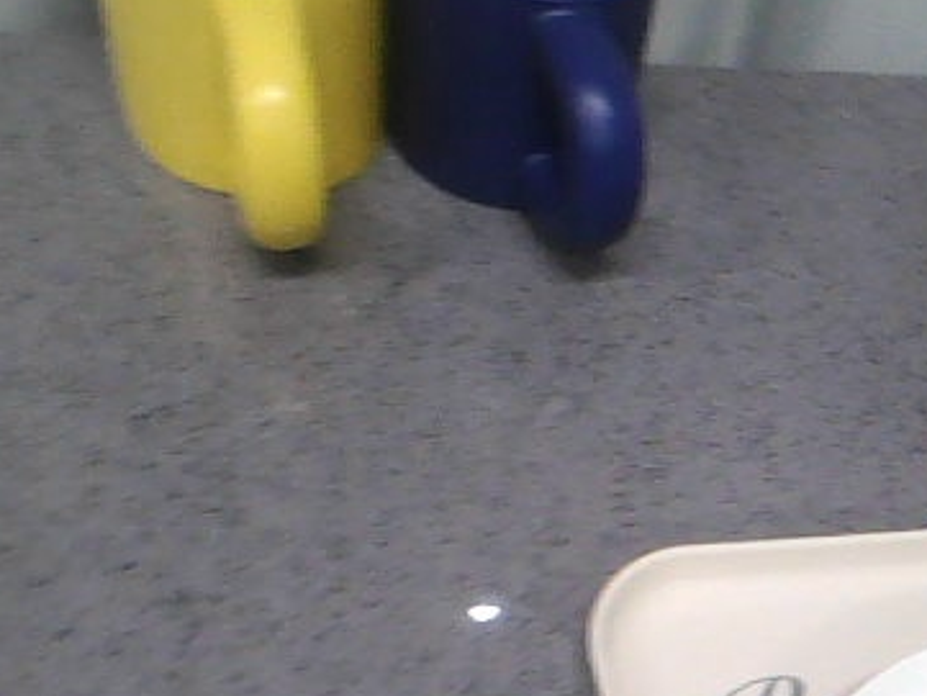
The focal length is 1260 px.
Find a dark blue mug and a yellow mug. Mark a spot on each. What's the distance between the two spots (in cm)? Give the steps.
Dark blue mug: pixel (509, 65), depth ≈ 39.5 cm
Yellow mug: pixel (247, 75), depth ≈ 35.9 cm
Gap in the image plane ≈ 7.4 cm
Depth gap = 39.5 − 35.9 = 3.6 cm
Total distance = √(gap in the image plane² + depth gap²) = √(7.4² + 3.6²) = 8.2 cm
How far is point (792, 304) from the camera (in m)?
0.440
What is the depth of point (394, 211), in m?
0.434
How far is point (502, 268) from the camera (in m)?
0.426
